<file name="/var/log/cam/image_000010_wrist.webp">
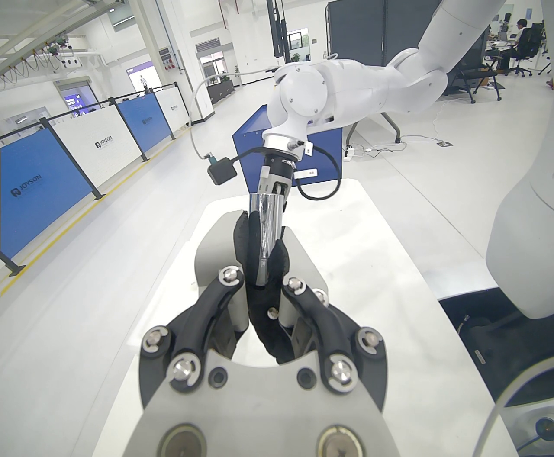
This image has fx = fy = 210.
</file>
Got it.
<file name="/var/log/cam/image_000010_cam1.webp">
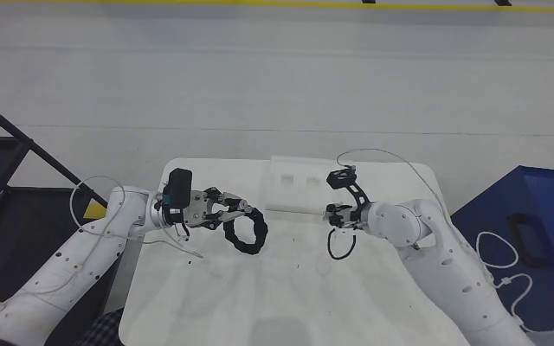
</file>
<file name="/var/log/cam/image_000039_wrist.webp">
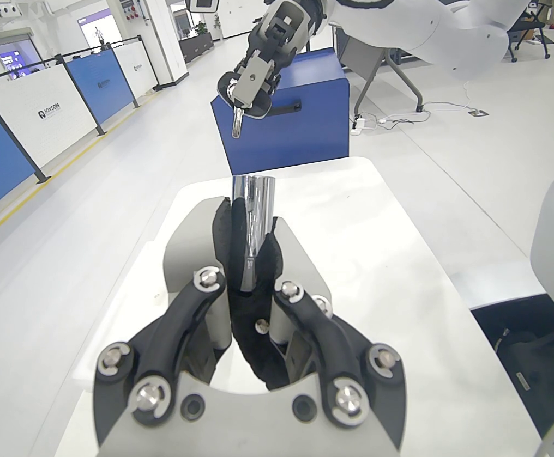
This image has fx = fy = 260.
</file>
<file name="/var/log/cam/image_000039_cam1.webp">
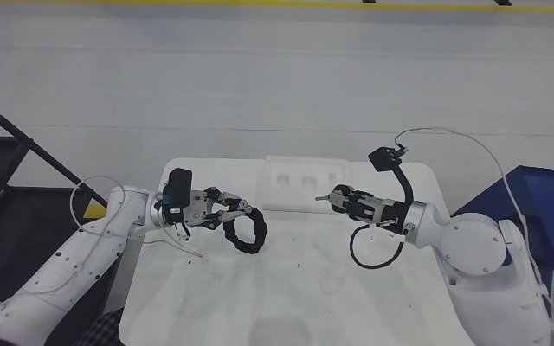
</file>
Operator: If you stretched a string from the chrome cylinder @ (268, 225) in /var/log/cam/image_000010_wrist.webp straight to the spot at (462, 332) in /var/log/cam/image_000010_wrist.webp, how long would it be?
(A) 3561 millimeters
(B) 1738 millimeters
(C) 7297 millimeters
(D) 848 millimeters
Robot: D
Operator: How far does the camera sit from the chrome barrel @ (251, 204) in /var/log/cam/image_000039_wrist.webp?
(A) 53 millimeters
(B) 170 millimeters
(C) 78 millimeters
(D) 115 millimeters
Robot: D
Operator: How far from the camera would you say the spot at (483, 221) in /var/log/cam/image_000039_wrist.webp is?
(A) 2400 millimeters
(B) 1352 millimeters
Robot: B
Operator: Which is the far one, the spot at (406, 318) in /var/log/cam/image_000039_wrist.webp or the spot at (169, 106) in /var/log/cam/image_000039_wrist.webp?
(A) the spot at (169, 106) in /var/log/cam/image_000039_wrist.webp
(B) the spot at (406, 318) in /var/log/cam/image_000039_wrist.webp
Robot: A
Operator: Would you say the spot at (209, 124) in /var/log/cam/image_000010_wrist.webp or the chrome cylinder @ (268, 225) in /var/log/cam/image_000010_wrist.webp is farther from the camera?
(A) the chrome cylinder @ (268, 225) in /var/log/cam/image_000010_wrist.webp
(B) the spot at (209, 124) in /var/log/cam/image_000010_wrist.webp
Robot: B
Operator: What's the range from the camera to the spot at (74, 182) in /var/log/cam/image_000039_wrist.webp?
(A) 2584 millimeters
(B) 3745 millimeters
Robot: A
